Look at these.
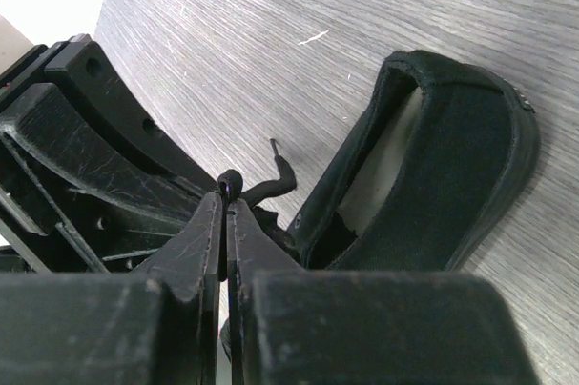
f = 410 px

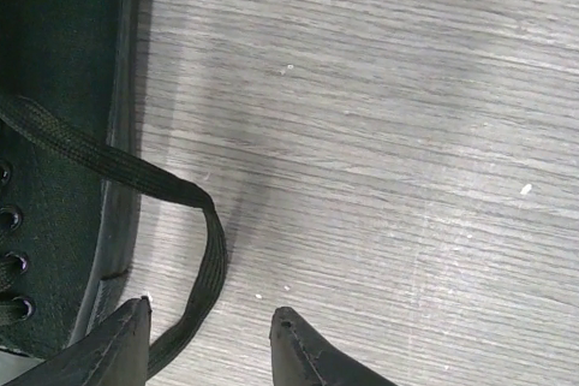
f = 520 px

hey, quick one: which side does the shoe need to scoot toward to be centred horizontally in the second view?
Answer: right
